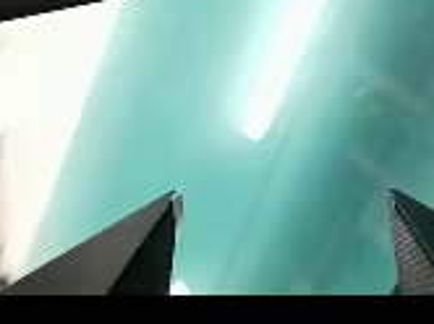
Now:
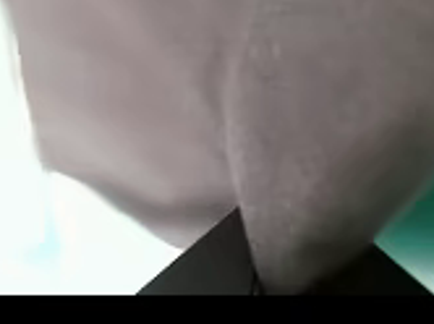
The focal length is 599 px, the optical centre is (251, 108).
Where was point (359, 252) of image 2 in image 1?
on the gripper
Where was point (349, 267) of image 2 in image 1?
on the gripper
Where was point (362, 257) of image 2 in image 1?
on the gripper
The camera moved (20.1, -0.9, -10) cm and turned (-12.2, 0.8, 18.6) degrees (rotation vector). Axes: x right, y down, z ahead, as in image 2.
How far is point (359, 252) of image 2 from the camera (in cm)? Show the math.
In image 1: it moves with the camera, so can't triangulate
Depth ≈ 14.4 cm
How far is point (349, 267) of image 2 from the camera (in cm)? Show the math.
In image 1: it moves with the camera, so can't triangulate
Depth ≈ 13.6 cm
